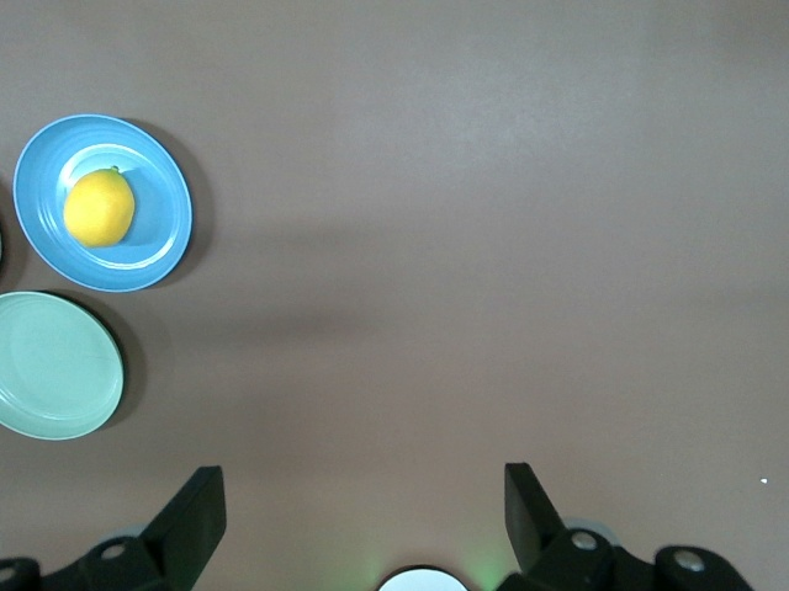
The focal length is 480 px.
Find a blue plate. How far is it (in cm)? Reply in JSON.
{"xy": [78, 144], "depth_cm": 52.9}
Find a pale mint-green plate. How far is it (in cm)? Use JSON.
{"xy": [62, 363], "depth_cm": 59.7}
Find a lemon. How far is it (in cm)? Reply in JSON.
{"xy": [100, 203], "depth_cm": 49.9}
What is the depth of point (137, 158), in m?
0.534
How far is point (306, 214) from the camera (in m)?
0.557
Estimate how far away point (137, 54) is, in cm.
51.4
